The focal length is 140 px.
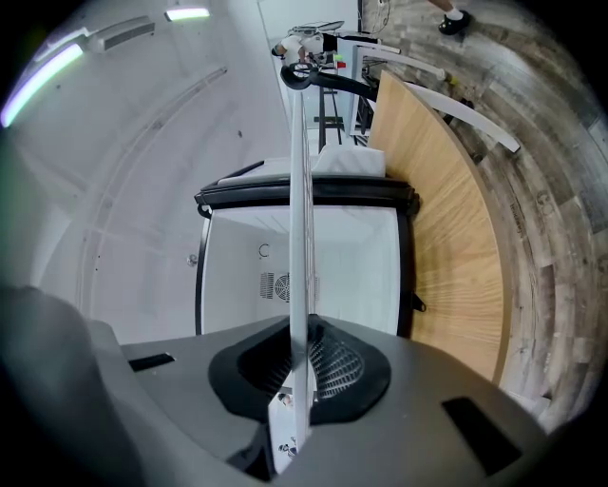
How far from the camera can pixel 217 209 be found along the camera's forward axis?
0.997 feet

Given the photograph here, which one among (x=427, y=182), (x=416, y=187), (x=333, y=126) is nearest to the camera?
(x=427, y=182)

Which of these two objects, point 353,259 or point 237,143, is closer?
point 353,259

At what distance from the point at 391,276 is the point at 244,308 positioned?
41.6 cm

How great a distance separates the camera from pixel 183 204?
2.169 meters

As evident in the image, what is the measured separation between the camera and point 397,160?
296 millimetres

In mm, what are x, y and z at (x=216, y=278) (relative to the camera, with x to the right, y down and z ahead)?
(-216, 82, 312)

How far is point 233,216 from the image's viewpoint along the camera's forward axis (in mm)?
315

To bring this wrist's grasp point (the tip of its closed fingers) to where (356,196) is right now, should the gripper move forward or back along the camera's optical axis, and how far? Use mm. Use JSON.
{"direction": "forward", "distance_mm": 141}

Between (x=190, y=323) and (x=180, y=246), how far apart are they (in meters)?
1.509

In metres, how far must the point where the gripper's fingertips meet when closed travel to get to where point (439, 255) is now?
0.234

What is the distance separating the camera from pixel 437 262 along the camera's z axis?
18.4cm

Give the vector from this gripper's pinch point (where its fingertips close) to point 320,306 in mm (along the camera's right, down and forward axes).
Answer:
(54, 142, 322)

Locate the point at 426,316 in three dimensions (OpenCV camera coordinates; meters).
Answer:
(0.211, 0.126, 0.193)

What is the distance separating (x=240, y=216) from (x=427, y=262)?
15.48 inches

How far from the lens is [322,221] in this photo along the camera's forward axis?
322 millimetres

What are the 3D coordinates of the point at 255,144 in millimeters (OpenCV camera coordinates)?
(-1487, -2957, 3627)

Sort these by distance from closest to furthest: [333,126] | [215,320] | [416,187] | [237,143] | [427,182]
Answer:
1. [427,182]
2. [416,187]
3. [215,320]
4. [333,126]
5. [237,143]

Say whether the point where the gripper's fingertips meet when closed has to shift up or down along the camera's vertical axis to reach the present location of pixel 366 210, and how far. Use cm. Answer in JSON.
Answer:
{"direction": "up", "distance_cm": 11.8}

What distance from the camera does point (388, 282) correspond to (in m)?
0.263

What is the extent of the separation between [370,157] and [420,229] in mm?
167

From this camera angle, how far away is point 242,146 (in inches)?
133.72

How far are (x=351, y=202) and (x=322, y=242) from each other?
212mm

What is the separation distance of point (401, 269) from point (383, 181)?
0.537 feet

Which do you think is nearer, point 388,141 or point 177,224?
point 388,141

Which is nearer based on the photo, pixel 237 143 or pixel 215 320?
pixel 215 320

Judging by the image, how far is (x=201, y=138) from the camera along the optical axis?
227.2 cm
